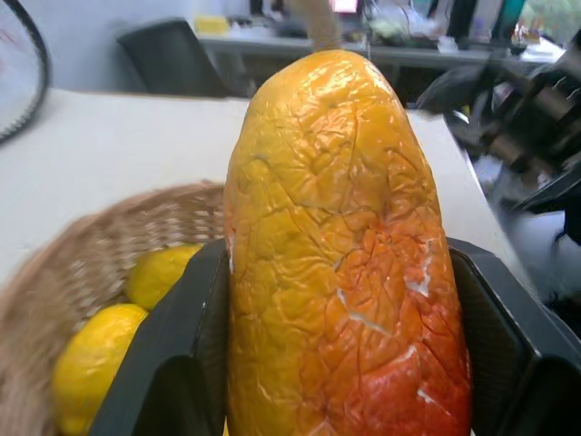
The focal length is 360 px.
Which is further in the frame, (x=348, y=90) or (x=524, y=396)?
(x=348, y=90)

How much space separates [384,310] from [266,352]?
23 mm

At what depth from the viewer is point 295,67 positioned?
0.089 meters

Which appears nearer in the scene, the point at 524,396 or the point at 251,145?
the point at 524,396

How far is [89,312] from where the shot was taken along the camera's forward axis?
239mm

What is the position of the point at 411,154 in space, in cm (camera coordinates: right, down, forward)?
(2.7, -1.4, 7.9)

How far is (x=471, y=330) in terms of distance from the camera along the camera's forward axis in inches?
2.76

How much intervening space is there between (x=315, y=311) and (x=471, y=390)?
0.034 metres

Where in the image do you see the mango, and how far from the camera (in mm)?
(345, 263), 67 mm

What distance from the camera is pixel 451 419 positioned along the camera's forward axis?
0.203ft

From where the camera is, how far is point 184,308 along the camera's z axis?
0.065 m

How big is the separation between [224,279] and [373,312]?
0.032 metres

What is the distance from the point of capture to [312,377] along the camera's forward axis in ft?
0.201

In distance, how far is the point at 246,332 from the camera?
2.71 inches

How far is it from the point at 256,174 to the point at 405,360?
0.046 meters

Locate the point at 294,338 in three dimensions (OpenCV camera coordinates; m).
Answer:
(0.001, 0.021, 0.063)

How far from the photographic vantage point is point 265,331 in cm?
6.6
